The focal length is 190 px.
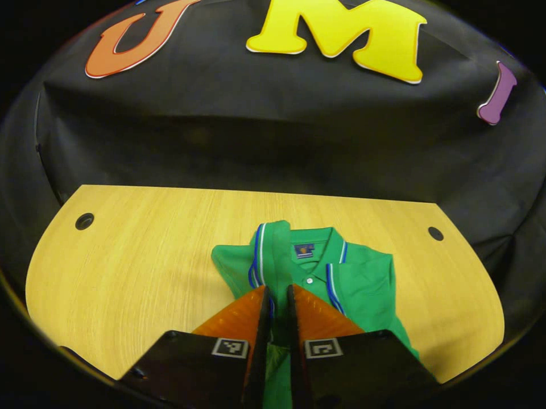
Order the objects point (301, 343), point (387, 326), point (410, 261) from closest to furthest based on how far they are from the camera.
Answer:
1. point (301, 343)
2. point (387, 326)
3. point (410, 261)

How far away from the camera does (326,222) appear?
1.120 feet

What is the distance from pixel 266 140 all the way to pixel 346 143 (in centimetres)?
16.2

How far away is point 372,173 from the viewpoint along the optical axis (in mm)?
390

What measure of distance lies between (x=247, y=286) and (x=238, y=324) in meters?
0.136

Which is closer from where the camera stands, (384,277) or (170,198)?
(384,277)

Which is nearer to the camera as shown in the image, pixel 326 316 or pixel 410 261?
pixel 326 316

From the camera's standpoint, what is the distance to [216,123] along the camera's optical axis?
0.946 ft

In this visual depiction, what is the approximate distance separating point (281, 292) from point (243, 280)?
0.101 m

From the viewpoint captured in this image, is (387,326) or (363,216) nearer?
(387,326)

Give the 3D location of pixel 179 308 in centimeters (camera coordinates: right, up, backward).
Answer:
(-11.7, -15.0, -17.2)

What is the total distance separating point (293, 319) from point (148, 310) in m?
0.199

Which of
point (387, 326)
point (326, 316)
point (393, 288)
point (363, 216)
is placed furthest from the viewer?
point (363, 216)

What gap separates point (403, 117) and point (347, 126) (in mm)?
148

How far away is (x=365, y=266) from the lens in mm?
259

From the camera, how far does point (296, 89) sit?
0.826 feet

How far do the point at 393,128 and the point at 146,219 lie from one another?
537 mm

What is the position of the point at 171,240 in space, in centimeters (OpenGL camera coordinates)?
(-16.0, -6.5, -25.2)

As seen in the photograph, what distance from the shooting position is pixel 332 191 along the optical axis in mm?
424

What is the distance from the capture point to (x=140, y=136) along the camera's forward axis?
27.4cm

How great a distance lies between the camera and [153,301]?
0.168 metres

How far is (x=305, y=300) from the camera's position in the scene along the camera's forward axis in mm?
114

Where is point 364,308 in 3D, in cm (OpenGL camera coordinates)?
(13.5, -17.2, -20.1)
